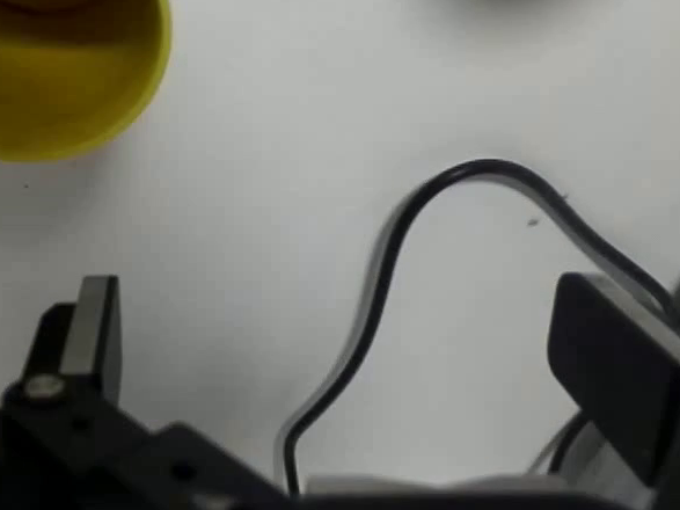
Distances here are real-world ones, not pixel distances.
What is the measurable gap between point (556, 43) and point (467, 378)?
0.214 meters

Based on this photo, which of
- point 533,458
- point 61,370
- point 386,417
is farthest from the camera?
point 533,458

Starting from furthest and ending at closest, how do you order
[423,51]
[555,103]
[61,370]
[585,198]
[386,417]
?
[386,417], [585,198], [555,103], [423,51], [61,370]

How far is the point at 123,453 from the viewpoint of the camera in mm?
93

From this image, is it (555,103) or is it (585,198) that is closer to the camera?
(555,103)

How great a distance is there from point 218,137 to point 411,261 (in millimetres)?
125

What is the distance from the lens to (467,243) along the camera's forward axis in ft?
1.350

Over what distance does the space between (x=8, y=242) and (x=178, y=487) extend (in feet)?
0.976

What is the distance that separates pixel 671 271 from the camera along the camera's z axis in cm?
45.4

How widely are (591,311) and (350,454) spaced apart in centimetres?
38.2

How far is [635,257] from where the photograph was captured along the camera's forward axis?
441 mm

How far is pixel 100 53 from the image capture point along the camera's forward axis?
9.95 inches

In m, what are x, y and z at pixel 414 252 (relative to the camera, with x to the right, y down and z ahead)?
(0.035, -0.002, 0.407)

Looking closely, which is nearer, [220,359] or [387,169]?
[387,169]

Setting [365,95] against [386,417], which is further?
[386,417]

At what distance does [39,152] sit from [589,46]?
0.764 feet

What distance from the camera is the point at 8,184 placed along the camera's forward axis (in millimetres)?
329

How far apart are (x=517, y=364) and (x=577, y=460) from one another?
4.31 inches

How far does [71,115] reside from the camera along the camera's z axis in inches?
9.19

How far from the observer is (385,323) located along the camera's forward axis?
1.444ft

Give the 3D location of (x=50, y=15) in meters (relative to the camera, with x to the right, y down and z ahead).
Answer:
(-0.104, -0.087, 0.269)

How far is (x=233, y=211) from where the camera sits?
14.42 inches

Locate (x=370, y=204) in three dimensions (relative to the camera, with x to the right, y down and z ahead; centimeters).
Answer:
(1.3, -2.4, 38.0)
